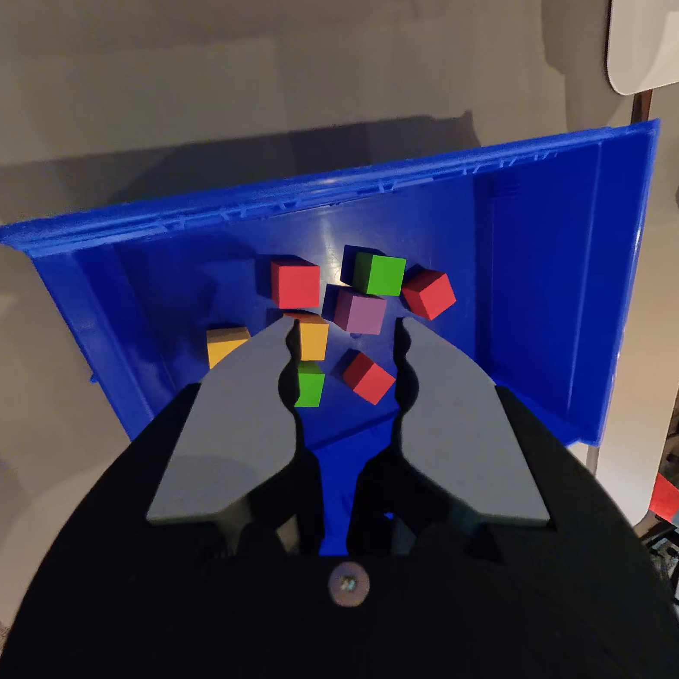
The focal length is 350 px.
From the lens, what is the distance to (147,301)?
208mm

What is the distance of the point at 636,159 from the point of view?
18.2 cm

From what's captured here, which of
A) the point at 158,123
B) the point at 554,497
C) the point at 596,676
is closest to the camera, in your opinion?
the point at 596,676

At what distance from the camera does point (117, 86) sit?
0.573 feet

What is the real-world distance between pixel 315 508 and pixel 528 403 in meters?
0.20

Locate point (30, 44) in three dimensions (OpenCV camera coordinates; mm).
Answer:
(-136, -130, 160)

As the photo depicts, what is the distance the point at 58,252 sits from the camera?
145mm

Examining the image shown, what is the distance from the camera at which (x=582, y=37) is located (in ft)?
0.83

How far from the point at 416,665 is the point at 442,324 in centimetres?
26.7

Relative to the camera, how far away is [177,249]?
8.05 inches

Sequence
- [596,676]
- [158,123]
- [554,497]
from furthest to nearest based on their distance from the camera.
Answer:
[158,123]
[554,497]
[596,676]

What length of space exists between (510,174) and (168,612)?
0.961ft

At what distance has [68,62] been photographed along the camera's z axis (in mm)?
166

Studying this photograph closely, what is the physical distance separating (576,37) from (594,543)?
1.138 feet

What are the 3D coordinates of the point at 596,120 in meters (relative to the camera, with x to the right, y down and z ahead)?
(0.212, -0.180, 0.282)

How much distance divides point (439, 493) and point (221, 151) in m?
0.21

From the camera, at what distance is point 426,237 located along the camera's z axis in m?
0.26

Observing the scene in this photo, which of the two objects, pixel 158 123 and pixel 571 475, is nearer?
pixel 571 475

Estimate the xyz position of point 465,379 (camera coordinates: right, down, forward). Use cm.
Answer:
(3.5, 1.1, 9.4)

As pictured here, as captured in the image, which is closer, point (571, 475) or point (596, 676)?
point (596, 676)

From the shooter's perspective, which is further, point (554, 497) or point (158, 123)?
point (158, 123)

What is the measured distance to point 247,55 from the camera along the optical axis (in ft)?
0.62

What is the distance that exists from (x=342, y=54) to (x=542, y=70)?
0.16m
